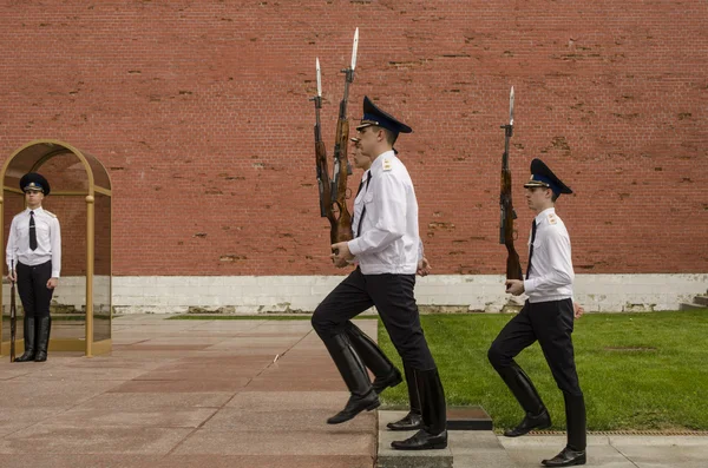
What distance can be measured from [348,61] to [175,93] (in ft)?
11.8

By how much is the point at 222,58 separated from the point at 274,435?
1458 cm

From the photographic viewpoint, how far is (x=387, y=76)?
748 inches

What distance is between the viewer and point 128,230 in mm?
19031

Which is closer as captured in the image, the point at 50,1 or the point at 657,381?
the point at 657,381

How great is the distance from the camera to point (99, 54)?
1909 cm

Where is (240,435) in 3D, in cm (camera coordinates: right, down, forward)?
(-67, 118, 547)

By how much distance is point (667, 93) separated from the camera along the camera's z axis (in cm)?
1902

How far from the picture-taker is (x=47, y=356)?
10.3m

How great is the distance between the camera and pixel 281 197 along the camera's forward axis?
18969 millimetres

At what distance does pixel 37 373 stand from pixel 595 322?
10.3 meters

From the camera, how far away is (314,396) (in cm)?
714

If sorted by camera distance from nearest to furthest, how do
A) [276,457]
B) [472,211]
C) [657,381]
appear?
[276,457]
[657,381]
[472,211]

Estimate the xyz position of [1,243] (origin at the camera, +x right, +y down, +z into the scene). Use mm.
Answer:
(-3892, 104, 10336)

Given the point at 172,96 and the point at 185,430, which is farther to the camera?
the point at 172,96

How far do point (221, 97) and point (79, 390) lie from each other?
1226 centimetres

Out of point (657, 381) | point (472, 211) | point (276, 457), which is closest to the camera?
point (276, 457)

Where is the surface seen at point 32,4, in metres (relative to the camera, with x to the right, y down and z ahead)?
(-6.57, -4.70, 19.11)

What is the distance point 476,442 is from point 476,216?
13.7 metres

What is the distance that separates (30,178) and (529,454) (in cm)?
653

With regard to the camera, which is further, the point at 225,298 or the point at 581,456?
the point at 225,298

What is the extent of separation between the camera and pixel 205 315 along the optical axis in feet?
62.1

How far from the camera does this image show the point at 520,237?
18594mm
